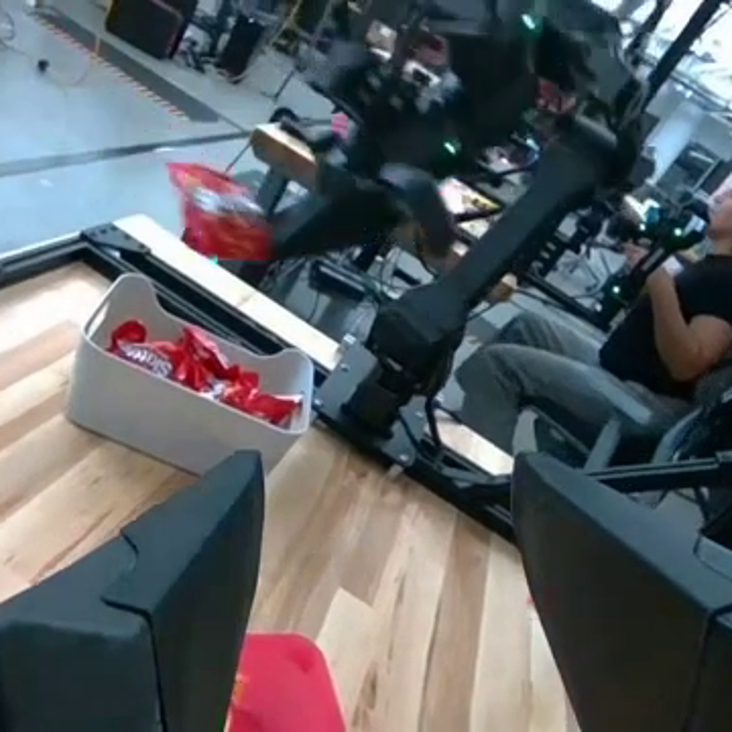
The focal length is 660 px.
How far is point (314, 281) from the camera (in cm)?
274.8
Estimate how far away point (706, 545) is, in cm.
7.4
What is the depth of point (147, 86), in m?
4.545
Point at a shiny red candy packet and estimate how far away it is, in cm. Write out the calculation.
Pixel: (184, 358)
Endpoints: (119, 327), (300, 405)
Span in pixels = √((300 - 119)² + (405 - 327)²) = 197 px
Real span ≈ 17.1 cm
Depth = focal length × real span / span in pixels = 660 × 17.1 / 197 = 57.3 cm
